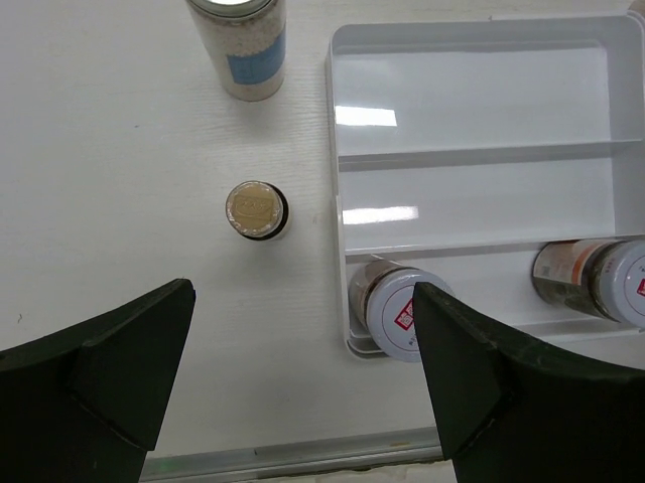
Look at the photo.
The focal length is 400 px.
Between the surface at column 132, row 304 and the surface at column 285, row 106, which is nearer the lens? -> surface at column 132, row 304
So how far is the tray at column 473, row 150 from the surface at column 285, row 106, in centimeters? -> 17.1
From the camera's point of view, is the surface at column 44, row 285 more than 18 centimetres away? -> yes
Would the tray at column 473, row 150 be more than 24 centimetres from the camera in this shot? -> yes
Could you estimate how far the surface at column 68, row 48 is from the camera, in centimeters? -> 32.8
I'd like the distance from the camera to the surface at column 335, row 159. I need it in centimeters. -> 32.7
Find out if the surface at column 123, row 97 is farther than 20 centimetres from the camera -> yes
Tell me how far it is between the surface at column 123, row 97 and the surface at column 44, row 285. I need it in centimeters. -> 17.4
